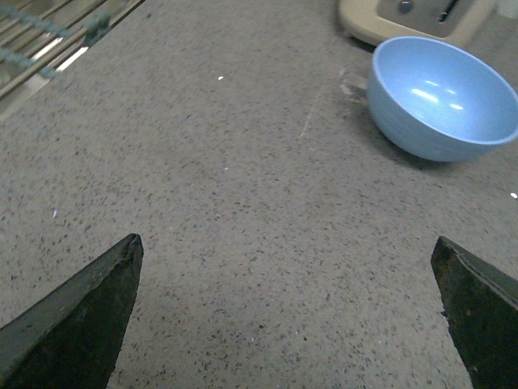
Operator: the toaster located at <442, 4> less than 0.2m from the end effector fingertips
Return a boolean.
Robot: False
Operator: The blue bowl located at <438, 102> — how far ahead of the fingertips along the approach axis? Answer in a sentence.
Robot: That'd be 0.267m.
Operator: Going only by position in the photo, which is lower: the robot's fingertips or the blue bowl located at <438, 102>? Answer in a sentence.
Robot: In the photo, the robot's fingertips appear lower than the blue bowl located at <438, 102>.
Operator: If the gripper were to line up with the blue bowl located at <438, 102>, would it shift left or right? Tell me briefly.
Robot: The blue bowl located at <438, 102>? right.
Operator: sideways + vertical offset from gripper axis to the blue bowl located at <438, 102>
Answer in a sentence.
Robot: Move the gripper 0.181m right and 0.037m down.
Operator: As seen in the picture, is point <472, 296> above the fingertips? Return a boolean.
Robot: False.
